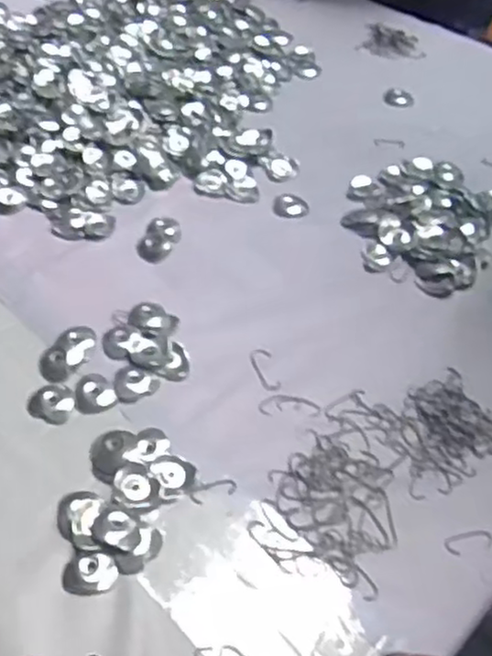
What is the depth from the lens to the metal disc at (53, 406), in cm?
57.0
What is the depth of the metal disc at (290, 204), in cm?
74.2
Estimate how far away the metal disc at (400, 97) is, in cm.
88.6
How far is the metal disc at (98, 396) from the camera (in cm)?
57.7
